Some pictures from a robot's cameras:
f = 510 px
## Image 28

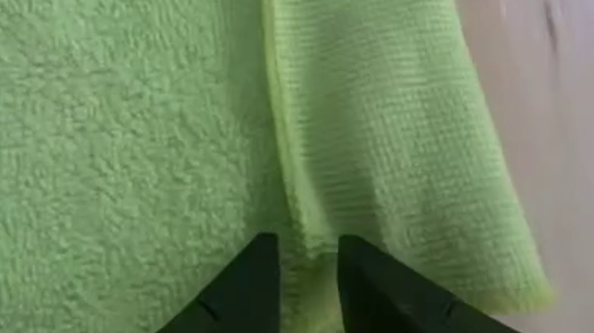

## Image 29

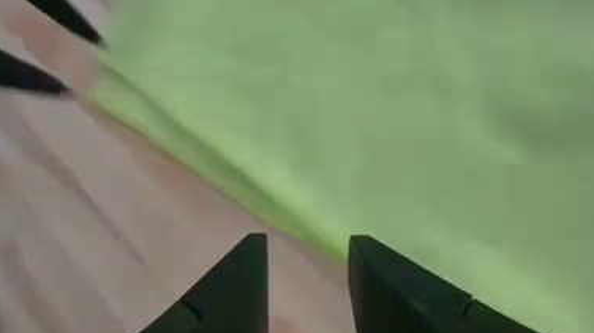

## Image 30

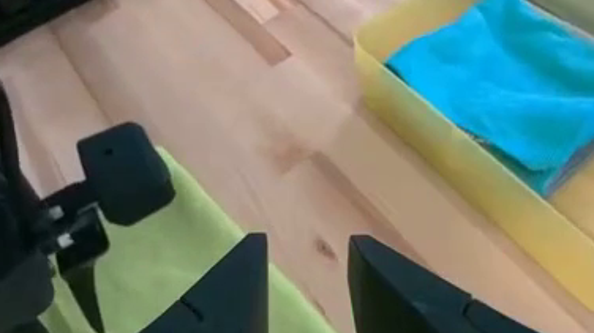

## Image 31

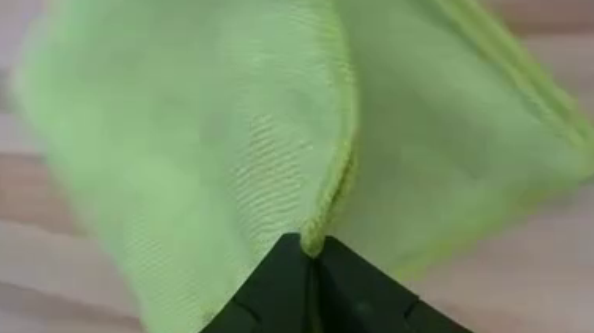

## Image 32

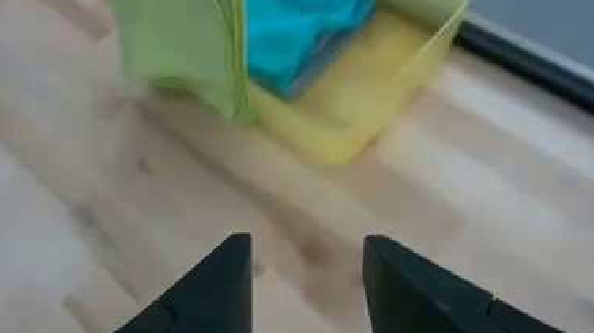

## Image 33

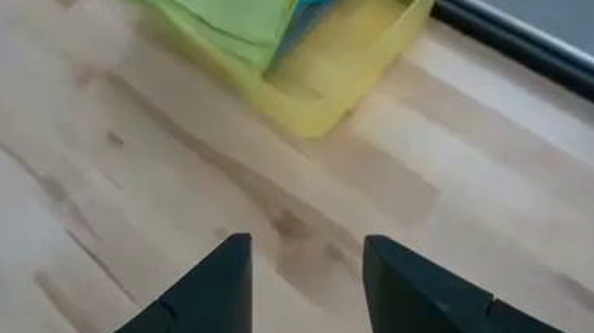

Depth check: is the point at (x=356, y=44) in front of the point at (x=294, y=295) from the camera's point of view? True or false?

False.

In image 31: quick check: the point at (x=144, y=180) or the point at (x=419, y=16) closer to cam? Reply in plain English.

That's the point at (x=419, y=16).

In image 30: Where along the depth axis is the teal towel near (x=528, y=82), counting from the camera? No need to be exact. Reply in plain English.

The camera is 0.39 meters from the teal towel near (x=528, y=82).

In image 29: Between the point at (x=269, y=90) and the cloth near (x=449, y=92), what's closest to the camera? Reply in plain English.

The cloth near (x=449, y=92) is nearer.

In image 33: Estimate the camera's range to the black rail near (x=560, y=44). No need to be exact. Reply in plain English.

0.45 meters.

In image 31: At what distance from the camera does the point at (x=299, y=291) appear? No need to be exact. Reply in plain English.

Its depth is about 0.08 meters.

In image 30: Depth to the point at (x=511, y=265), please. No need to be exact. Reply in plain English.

It's 0.34 meters away.

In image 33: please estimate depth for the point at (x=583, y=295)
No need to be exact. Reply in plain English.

0.36 meters or so.

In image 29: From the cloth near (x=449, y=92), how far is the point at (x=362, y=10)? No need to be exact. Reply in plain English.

That's roughly 0.05 meters.

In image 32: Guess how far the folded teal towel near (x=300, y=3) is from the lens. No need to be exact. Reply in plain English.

Estimated at 0.50 meters.

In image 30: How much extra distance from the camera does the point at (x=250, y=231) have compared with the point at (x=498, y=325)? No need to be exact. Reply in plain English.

Roughly 0.30 meters farther from the camera.

